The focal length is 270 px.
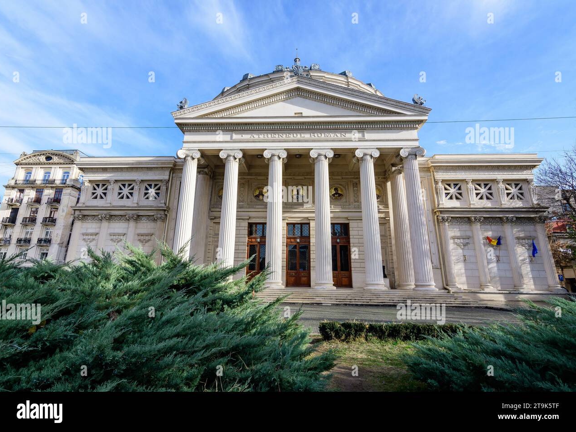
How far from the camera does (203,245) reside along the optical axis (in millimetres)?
20511

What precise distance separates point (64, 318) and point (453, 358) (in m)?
4.61

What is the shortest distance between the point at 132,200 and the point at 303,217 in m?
14.3

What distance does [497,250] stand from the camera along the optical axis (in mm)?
20280

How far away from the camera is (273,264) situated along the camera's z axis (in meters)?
15.7

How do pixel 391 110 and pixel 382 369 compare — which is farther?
pixel 391 110

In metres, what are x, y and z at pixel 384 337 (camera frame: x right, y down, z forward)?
(2.58, 3.24, 7.29)

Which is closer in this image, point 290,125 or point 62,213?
point 290,125

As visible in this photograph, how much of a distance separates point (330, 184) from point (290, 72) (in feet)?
45.6

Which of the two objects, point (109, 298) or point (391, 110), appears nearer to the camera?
point (109, 298)

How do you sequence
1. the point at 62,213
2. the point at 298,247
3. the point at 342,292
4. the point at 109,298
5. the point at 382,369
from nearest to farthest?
the point at 109,298 → the point at 382,369 → the point at 342,292 → the point at 298,247 → the point at 62,213

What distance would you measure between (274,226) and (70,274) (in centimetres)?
1276

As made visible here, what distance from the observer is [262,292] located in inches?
588

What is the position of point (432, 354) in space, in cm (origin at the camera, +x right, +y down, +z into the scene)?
(205, 196, 388)

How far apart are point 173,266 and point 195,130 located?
15.4 meters

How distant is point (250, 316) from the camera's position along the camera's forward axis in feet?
14.3

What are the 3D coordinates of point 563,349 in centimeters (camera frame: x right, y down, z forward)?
(298, 145, 295)

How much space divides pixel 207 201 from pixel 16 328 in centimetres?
1947

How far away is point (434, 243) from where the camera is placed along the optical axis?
792 inches

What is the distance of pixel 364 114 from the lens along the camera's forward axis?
59.6ft

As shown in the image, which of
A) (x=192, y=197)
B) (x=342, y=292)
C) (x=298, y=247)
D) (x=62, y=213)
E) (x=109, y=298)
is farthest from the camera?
(x=62, y=213)

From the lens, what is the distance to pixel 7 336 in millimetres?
2209

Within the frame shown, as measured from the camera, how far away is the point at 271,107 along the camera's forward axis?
62.1 feet
